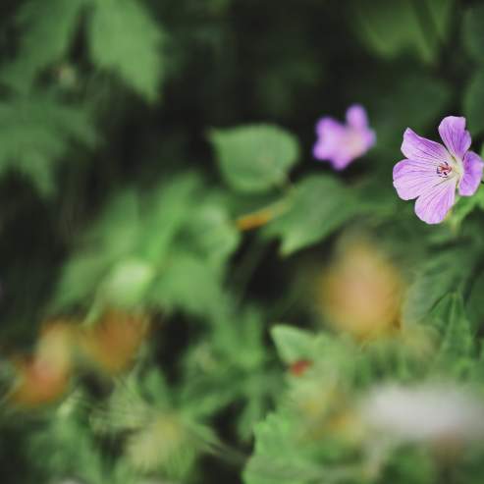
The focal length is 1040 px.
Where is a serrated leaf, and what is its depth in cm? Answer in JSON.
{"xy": [312, 213], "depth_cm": 39.8}
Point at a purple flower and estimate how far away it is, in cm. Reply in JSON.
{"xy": [344, 137], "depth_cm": 41.8}
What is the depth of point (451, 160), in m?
0.310
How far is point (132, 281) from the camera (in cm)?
44.2
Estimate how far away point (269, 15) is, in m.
0.507
